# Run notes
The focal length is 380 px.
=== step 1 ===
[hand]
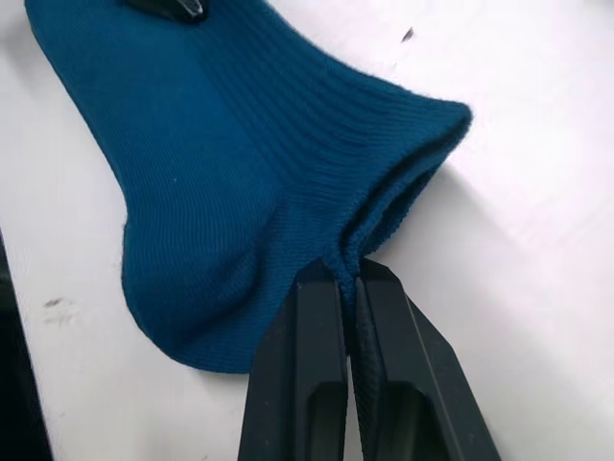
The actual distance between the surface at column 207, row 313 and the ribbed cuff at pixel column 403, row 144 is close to 66 mm.
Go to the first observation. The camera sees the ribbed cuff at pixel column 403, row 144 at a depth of 94 mm.
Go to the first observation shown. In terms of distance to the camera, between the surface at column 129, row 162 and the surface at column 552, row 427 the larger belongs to the surface at column 129, row 162.
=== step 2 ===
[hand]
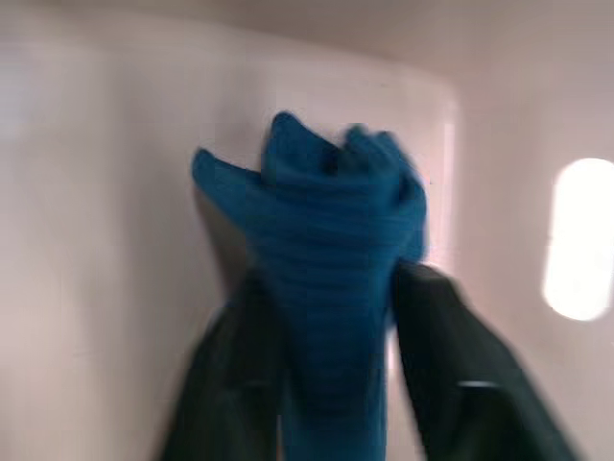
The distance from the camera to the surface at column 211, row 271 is 111 mm.
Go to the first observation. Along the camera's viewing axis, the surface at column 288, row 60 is 132 mm out.
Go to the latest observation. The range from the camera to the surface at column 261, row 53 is 114 mm.
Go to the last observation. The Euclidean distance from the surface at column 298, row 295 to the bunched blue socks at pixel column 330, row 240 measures 12 mm.
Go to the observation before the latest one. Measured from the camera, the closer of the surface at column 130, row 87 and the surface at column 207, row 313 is the surface at column 207, row 313.
